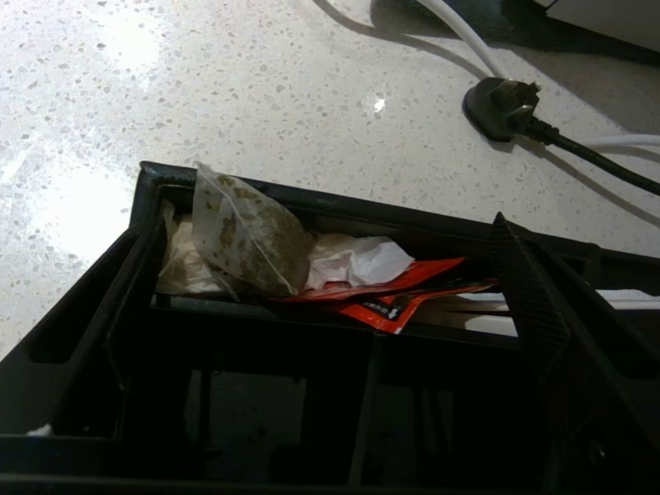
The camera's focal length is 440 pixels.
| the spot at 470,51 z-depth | 294mm. |
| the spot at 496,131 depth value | 277mm. |
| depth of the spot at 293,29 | 257mm. |
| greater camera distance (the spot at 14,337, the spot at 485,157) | The spot at 485,157. |
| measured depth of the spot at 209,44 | 240mm. |
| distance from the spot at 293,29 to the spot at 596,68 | 217mm. |
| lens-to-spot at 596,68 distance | 323mm. |
